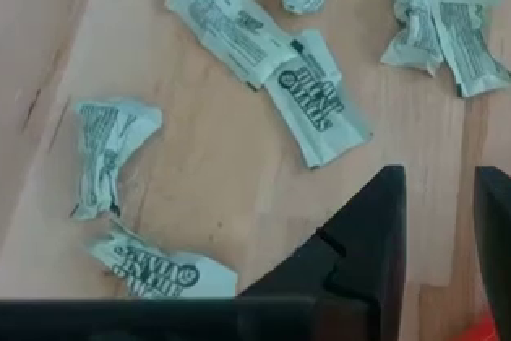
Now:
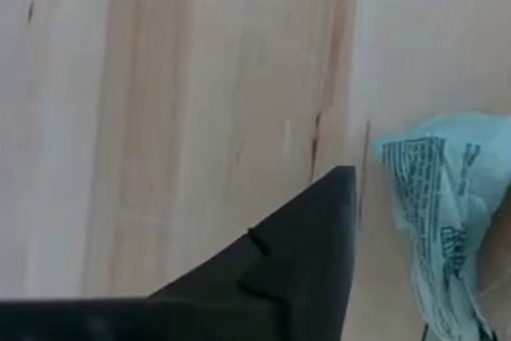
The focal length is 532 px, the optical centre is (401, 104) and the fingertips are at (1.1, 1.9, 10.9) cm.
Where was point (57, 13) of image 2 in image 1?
out of view
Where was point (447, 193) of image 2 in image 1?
[113, 135]
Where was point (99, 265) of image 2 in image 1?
out of view
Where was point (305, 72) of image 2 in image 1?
[36, 67]
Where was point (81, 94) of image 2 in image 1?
out of view
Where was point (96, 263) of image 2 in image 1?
out of view
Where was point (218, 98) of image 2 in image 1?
out of view
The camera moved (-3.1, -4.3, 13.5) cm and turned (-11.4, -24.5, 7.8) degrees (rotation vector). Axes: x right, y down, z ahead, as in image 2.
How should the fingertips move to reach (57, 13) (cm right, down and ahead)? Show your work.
Match in image 1: out of view, so can't triangulate
Depth by eye: about 14.6 cm
Right of the camera: about -9.6 cm
Down from the camera: about -2.5 cm
From the fingertips = (right, down, depth) - fingertips = (-9.6, -2.5, 14.6) - (1.1, 1.9, 10.9) = (-10.7, -4.4, 3.7) cm
Between the fingers? no
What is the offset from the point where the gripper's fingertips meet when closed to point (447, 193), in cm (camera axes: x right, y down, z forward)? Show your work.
Match in image 1: (113, 135)
Lens distortion: small
Corrected for the turn = (113, 135) rotated by (11.4, 24.5, -7.8) degrees = (363, 50)
Shift in y = 50 - 193 = -143 px
Pixels from centre = 50 - 104 = -54 px
Depth = (focal length * move down - pixels from centre * move ahead) / shift = (532 * (-4.3) - (-54) * 13.5) / (-143) = (-2287.6 - (-729)) / (-143) = -1558.6 / (-143) = 10.9 cm
Right of the camera = (x - centre x) * depth / focal length = (447 - 401) * 10.9 / 532 = 0.9 cm
Down from the camera = (y - centre y) * depth / focal length = (193 - 104) * 10.9 / 532 = 1.8 cm
From the fingertips = (right, down, depth) - fingertips = (0.9, 1.8, 10.9) - (1.1, 1.9, 10.9) = (-0.2, -0.1, 0.0) cm
Between the fingers? yes
